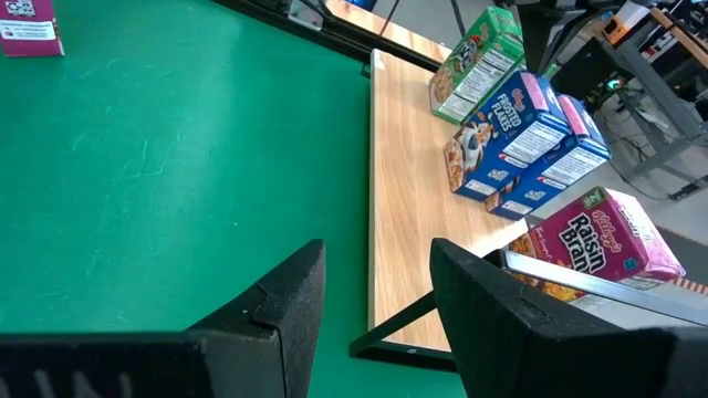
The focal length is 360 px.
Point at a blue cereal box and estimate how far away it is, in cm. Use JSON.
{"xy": [514, 128], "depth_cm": 32.0}
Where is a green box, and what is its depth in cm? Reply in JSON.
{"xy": [485, 56], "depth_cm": 39.3}
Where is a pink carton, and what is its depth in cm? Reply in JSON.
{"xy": [28, 21], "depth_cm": 30.8}
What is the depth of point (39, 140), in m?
0.29
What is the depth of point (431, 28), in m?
2.80
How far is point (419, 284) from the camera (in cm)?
30.5
